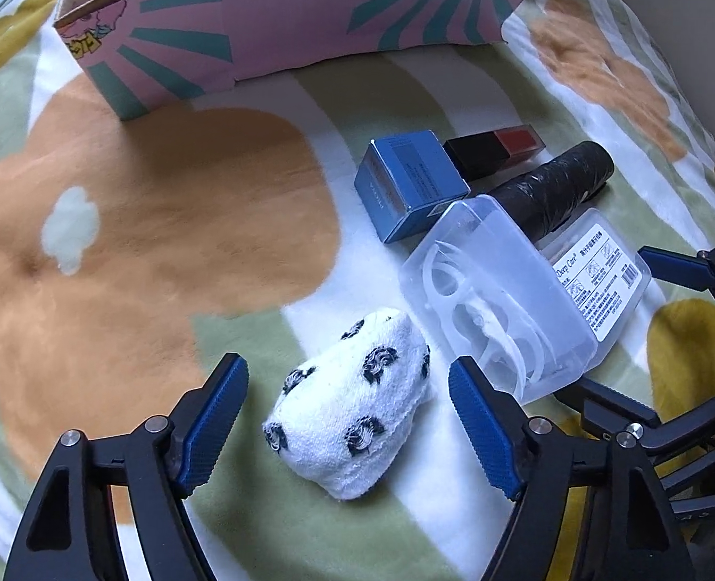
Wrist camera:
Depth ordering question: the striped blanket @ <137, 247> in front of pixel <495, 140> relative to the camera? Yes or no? Yes
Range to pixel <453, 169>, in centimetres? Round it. Looks like 13 cm.
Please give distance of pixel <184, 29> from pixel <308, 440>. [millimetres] About 188 mm apart.
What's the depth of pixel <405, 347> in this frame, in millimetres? Pixel <405, 347> sits about 109 mm away.
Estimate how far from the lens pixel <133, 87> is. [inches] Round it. 5 in, roughly.
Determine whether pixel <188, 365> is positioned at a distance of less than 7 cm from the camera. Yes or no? No
